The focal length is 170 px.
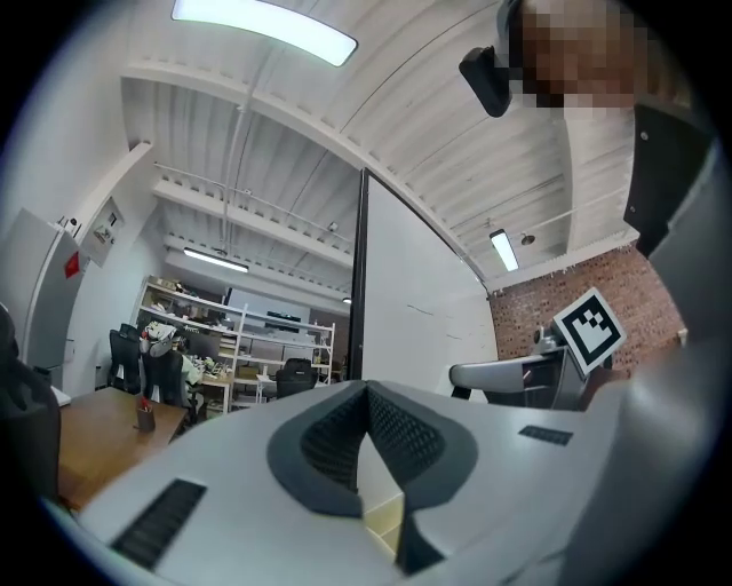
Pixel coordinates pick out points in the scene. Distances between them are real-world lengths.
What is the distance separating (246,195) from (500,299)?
517.5 centimetres

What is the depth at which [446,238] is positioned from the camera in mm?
2423

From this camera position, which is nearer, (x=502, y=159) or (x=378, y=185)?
(x=378, y=185)

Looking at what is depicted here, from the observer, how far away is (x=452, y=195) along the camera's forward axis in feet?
6.51

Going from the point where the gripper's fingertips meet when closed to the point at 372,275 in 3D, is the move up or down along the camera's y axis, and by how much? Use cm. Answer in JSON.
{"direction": "up", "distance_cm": 8.6}

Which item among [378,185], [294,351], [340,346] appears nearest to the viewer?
[378,185]

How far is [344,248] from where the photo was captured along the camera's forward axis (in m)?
3.23

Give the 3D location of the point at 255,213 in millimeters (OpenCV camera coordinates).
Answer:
(-1773, -1229, 2316)

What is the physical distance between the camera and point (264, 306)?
4955 mm

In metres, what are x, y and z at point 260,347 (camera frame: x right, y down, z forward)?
(-3.094, 1.622, 4.371)

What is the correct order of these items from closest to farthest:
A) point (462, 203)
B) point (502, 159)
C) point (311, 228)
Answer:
point (502, 159) < point (462, 203) < point (311, 228)

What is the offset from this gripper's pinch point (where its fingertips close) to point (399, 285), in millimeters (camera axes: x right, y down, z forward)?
(69, -67, 302)

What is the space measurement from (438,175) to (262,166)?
2101 mm

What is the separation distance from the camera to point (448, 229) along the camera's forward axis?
2.49m

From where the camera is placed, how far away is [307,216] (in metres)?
2.44

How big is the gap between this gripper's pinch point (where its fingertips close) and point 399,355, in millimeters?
256

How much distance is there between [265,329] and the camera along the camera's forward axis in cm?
481.0

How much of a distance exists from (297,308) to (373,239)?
5.62 m

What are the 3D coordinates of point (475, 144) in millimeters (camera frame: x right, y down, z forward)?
(1131, -1545, 1316)

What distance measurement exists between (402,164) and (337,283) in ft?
11.61

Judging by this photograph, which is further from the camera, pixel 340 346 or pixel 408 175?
pixel 340 346

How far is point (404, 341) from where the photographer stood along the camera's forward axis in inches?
14.47

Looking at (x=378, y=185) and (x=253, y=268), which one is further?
(x=253, y=268)

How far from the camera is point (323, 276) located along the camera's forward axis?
4.37 m

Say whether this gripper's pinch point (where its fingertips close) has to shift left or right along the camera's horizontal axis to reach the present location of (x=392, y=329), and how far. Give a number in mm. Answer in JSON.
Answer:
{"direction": "right", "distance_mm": 44}

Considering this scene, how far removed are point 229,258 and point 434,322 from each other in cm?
467.9

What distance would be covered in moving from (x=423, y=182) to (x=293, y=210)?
1.84 meters
